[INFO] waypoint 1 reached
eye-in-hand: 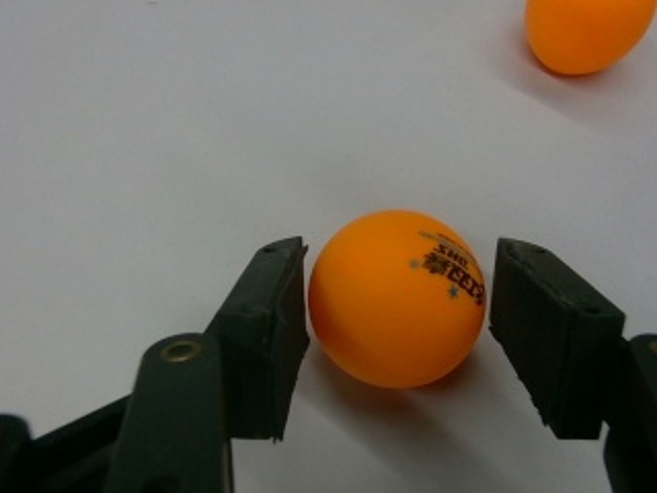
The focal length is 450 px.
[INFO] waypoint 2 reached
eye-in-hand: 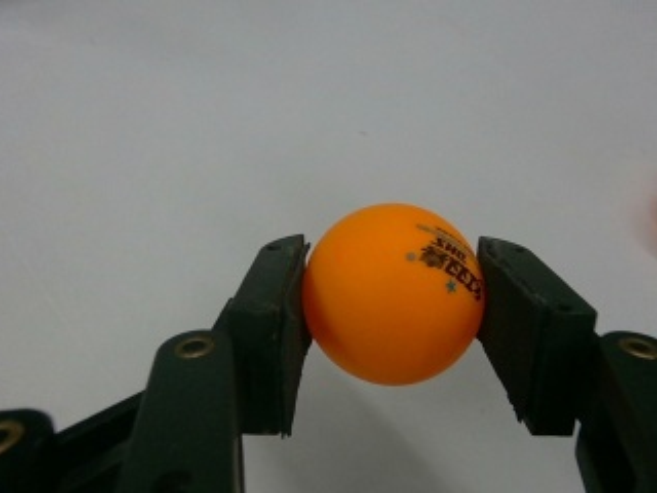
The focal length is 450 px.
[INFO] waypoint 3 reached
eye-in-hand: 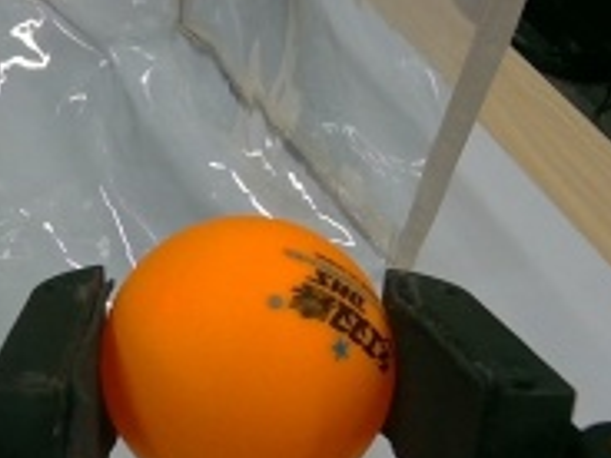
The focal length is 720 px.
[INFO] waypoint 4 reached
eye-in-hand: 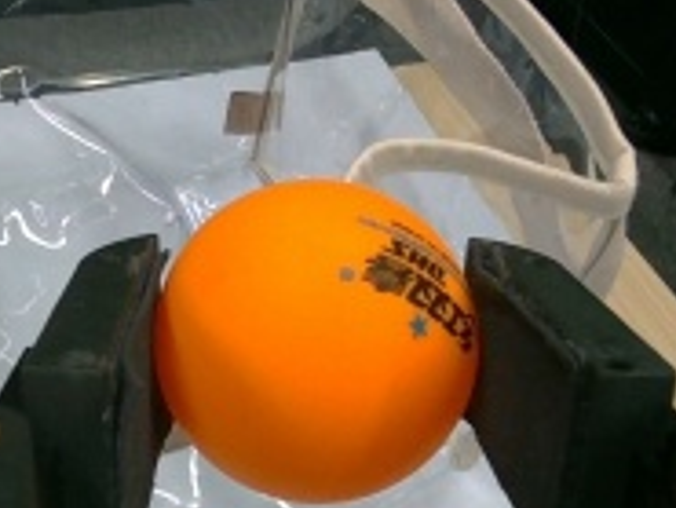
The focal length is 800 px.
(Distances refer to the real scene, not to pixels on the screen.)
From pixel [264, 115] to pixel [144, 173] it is 7 cm.
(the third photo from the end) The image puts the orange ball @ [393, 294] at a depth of 8 cm.
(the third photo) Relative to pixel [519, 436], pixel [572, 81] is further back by 155 cm.
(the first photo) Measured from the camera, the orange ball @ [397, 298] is 8 cm away.
